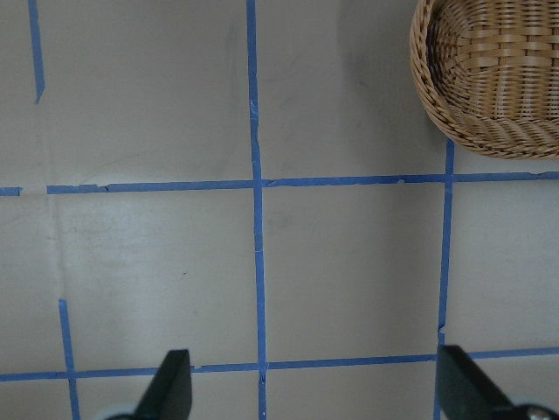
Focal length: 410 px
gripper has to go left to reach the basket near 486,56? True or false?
false
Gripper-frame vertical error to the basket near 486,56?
up 199 millimeters
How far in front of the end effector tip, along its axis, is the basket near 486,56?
about 329 millimeters
